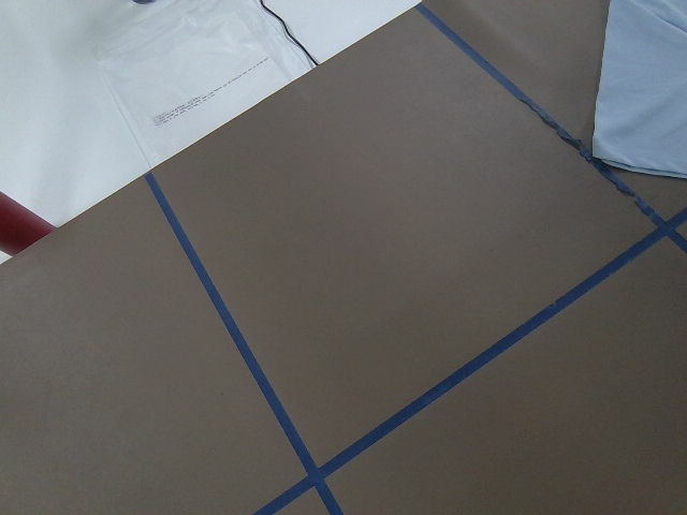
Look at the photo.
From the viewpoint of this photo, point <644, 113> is 526 mm away.
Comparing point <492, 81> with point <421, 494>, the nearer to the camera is point <421, 494>.
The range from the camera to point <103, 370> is 514 mm.
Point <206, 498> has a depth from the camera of 449 mm.
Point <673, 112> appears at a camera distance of 521 mm.
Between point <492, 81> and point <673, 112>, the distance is 190 mm.
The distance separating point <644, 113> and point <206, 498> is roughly 581 mm.
